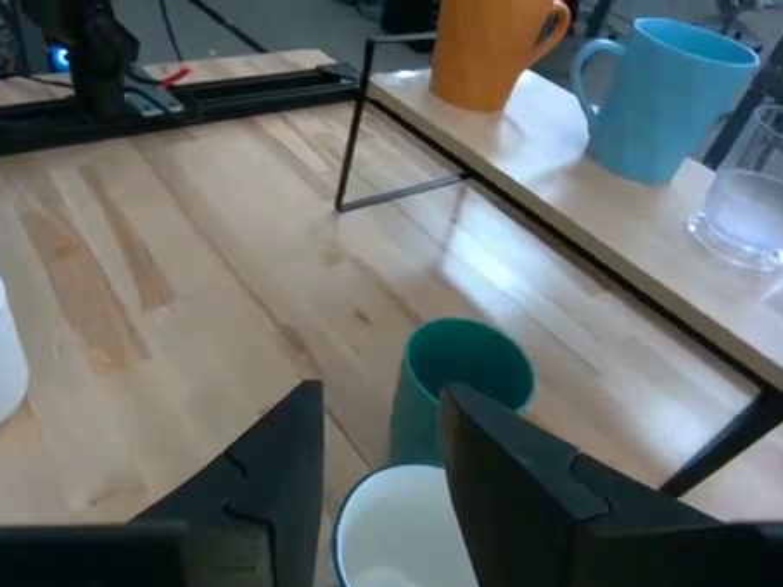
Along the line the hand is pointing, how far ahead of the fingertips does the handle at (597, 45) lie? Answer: 353 mm
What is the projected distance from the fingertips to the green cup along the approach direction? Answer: 237 mm
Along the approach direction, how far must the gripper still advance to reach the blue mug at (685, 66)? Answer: 313 mm
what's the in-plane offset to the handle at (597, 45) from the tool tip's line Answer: 174 mm to the right and 91 mm up
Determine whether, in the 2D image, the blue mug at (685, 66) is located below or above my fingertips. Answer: above
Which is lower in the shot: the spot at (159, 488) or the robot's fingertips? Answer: the spot at (159, 488)
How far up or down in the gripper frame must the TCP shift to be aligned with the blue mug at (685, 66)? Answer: 76 mm up
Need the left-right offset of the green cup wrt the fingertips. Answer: 64 mm to the right
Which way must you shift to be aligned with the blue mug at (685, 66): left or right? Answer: right
